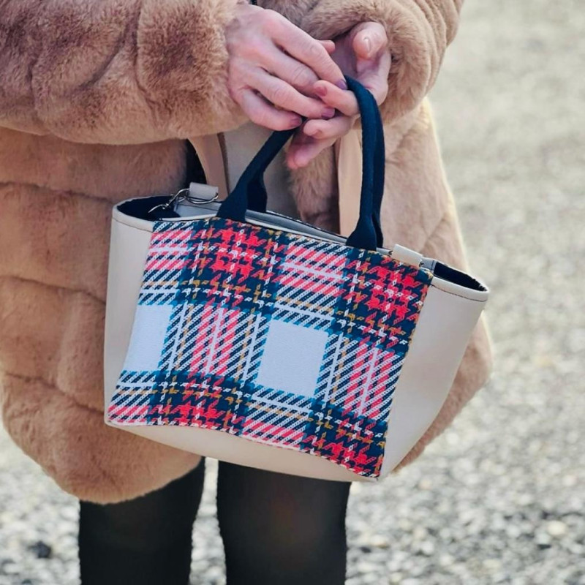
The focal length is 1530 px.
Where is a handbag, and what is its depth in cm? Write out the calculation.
Pixel: (279, 328)
Edge pixels: (107, 299), (461, 357)
Size in the image = sqrt((461 - 107)**2 + (357 - 299)**2) = 359 px
Physical size ~ 27.0 cm
Depth = focal length * physical size / size in the image = 1530 * 27.0 / 359 = 115.1 cm
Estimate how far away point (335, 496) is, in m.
1.334
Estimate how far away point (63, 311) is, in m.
1.279
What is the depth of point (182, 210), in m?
1.216
